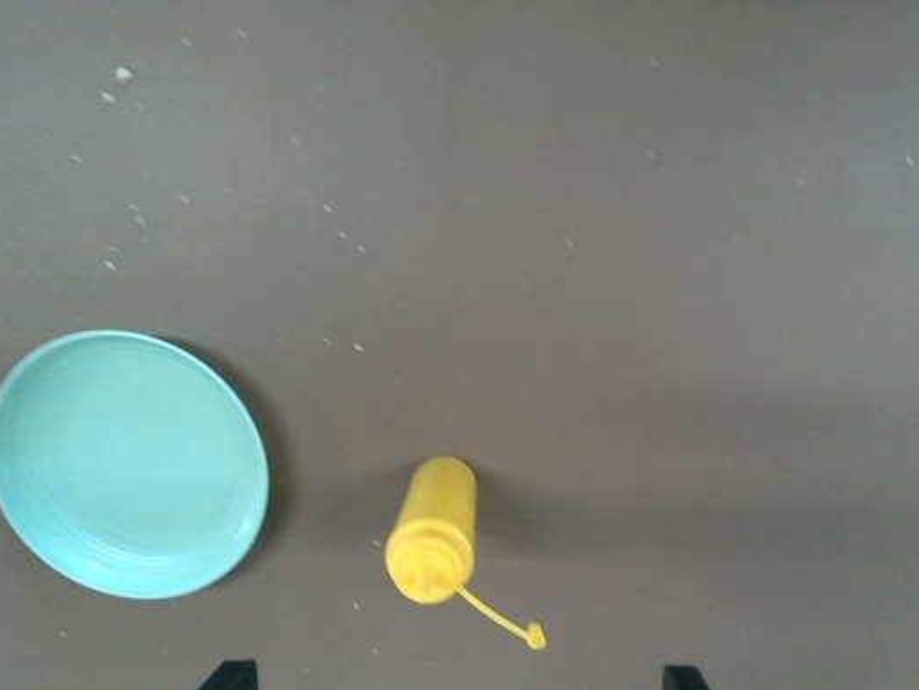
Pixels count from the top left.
**Question:** Getting the mint-green plate at (127,461) to the yellow squeeze bottle means moving it which way on screen, right or left?
**Answer:** Right

**Question:** Is the mint-green plate at (127,461) narrow enough to fit between fingers that open to 0.5 metres?
**Answer:** Yes

